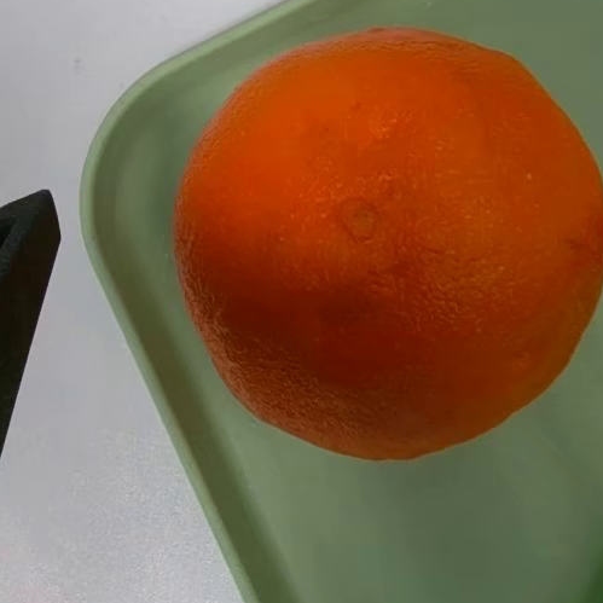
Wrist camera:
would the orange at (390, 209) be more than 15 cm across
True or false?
False.
